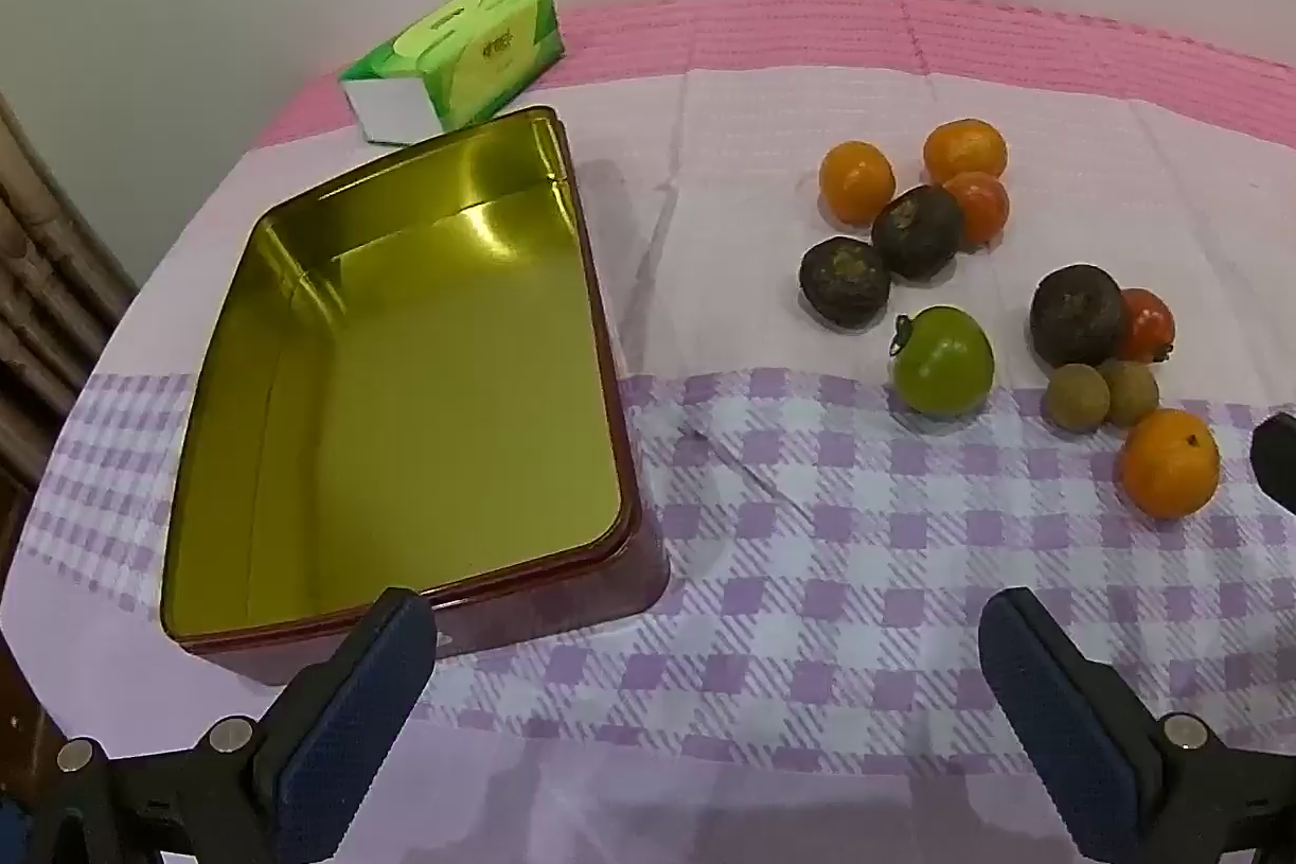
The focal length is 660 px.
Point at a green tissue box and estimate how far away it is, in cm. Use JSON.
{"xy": [455, 69], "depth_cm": 34.0}
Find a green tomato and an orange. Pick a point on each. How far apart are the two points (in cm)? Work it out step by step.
Green tomato: at (943, 356), depth ~ 20.2 cm
Orange: at (1167, 466), depth ~ 17.4 cm
Difference across the image ~ 8.1 cm
Depth difference = 20.2 - 17.4 = 2.8 cm
Total distance = sqrt(difference across the image**2 + depth difference**2) = sqrt(8.1**2 + 2.8**2) = 8.6 cm
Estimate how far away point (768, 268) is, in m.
0.271
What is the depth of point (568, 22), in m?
0.467
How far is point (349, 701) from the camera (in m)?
0.073
